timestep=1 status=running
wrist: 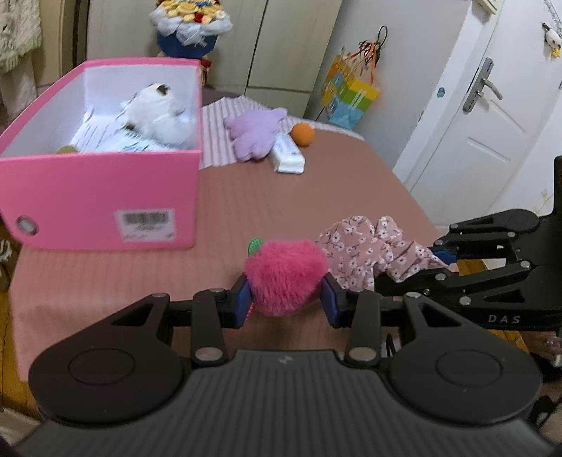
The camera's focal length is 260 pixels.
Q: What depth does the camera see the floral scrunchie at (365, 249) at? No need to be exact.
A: 17 cm
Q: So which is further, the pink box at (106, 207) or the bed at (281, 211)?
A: the bed
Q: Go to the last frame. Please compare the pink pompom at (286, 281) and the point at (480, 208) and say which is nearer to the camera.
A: the pink pompom at (286, 281)
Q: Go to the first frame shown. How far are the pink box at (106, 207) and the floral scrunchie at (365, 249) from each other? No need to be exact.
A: 20 cm
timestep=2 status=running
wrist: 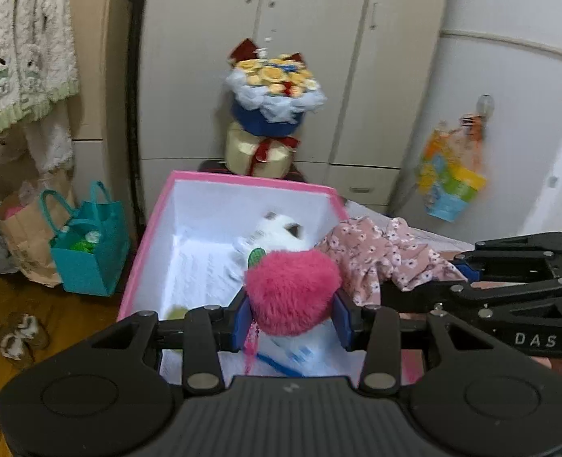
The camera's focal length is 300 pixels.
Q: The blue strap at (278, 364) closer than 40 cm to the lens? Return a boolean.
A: true
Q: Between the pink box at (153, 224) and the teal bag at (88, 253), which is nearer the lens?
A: the pink box
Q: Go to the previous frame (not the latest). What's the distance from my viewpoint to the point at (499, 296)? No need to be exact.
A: 10 cm
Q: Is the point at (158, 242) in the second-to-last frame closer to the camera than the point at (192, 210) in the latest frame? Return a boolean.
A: true
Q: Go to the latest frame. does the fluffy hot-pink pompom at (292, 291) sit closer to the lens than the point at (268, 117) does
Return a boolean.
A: true
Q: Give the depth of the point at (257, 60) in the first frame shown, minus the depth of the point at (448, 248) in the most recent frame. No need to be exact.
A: 45 cm
